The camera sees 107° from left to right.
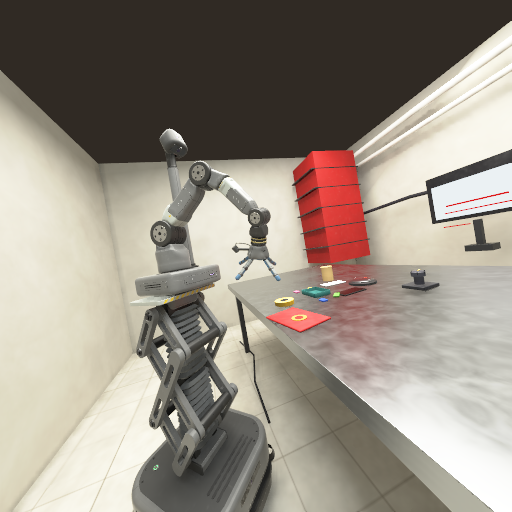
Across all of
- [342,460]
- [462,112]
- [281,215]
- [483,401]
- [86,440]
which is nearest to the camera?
[483,401]

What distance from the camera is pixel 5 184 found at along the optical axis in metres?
1.183

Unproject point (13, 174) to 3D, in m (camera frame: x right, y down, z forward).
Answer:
(-1.592, -0.535, 1.249)

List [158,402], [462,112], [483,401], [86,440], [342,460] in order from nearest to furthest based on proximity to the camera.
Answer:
[483,401] → [158,402] → [342,460] → [86,440] → [462,112]

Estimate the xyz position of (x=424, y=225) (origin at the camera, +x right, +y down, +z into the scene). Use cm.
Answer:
(211.7, -38.3, 239.2)

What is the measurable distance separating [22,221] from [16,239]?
14.5 cm

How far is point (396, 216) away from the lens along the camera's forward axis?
2.704 meters

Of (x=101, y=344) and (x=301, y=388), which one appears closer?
(x=301, y=388)

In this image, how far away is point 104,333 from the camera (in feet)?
6.437

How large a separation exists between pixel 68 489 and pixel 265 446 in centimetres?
109.0

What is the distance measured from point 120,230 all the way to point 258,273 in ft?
6.605

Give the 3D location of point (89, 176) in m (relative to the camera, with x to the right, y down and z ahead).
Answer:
(-1.941, -0.927, 2.219)

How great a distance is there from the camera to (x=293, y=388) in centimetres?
141.0

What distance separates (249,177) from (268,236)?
99.3 centimetres

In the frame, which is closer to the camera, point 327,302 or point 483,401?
point 483,401

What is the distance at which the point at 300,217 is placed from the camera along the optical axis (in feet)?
10.413

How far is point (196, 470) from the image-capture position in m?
0.727

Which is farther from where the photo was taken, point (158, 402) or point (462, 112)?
point (462, 112)

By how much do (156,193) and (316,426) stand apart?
3001mm

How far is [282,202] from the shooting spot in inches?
125.92

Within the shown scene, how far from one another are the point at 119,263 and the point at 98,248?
432mm

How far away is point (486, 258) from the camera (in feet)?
6.300

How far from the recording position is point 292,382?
1474 mm
